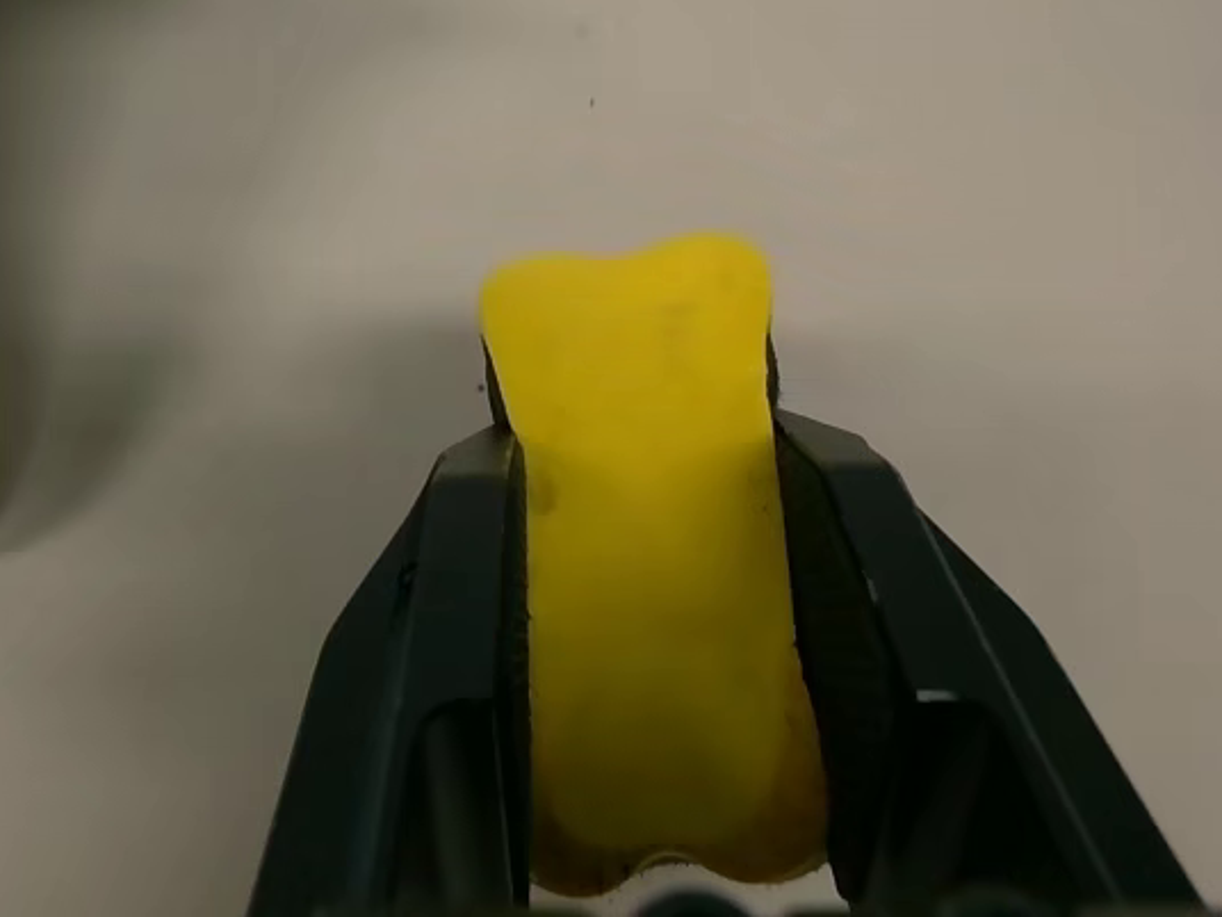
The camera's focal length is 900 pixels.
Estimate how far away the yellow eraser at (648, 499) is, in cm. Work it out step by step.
Actual size ≈ 6.4 cm
Opposite edges: (625, 253), (683, 859)
Size in pixels = √((683 − 625)² + (859 − 253)²) = 609 px
Distance from the camera = focal length × actual size ÷ size in pixels = 900 × 6.4 ÷ 609 = 9.5 cm
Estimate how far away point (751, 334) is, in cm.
10.0
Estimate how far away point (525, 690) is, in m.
0.07
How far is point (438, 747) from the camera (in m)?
0.06
